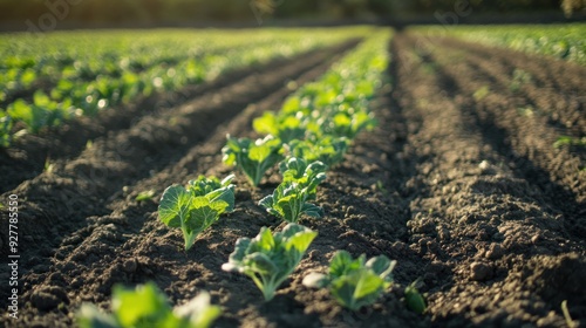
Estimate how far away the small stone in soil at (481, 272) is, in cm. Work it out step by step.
Edges: (470, 271), (493, 271)
Actual size ≈ 14.6 cm
Size in the image = 493 − 470 = 23 px
Focal length ≈ 490 px
Depth = focal length × actual size ÷ size in the image = 490 × 14.6 ÷ 23 = 311.0 cm
